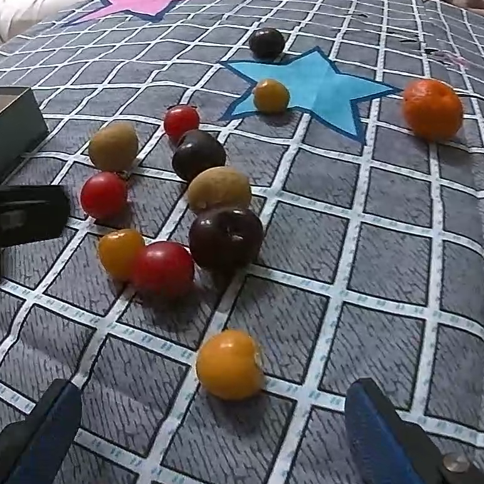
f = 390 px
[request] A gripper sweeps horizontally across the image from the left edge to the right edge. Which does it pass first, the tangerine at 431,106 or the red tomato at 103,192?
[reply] The red tomato.
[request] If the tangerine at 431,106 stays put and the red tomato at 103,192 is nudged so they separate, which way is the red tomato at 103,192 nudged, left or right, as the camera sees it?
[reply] Left.
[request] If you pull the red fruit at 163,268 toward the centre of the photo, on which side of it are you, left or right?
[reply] Right.
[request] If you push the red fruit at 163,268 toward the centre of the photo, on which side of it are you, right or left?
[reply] Left.
